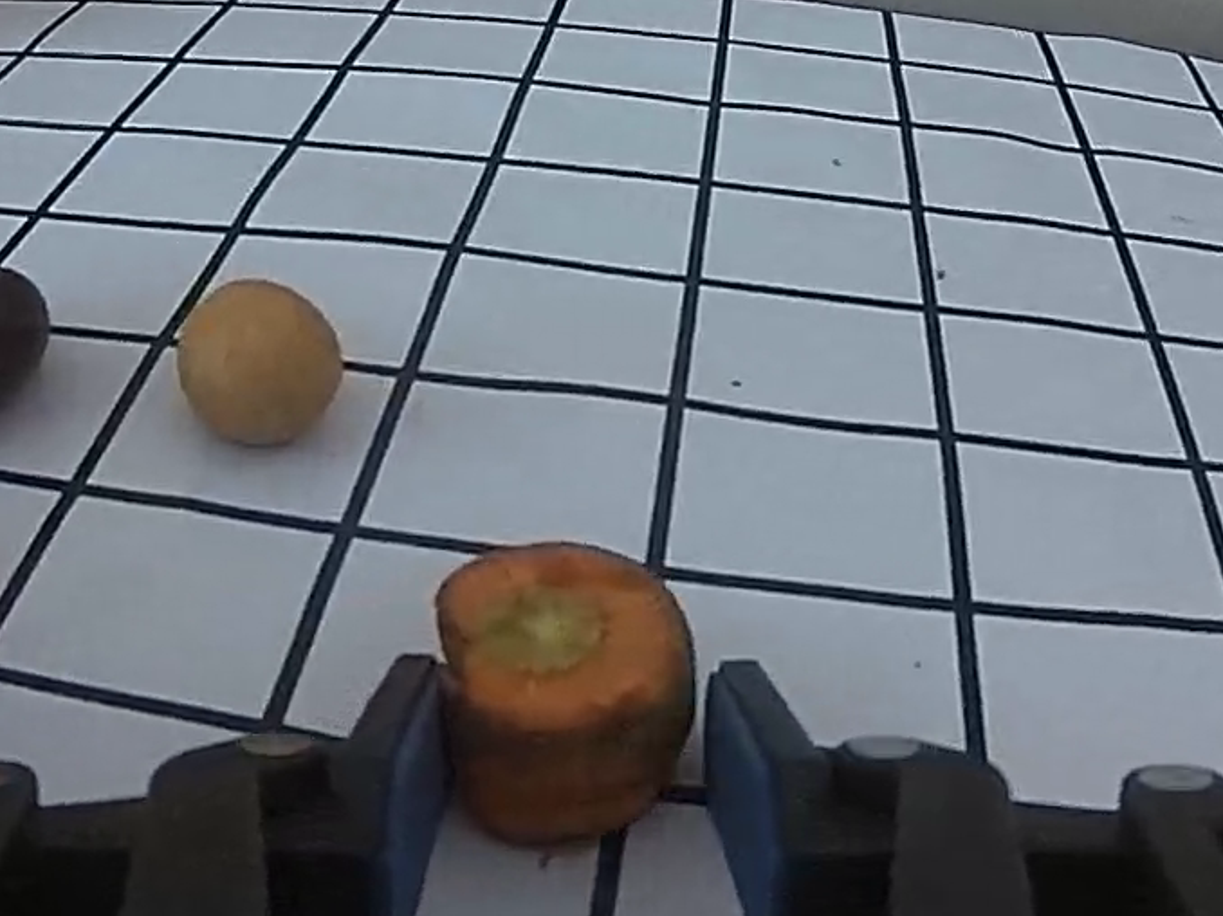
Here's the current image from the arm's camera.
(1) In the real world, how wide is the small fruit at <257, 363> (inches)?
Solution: 1.1 inches
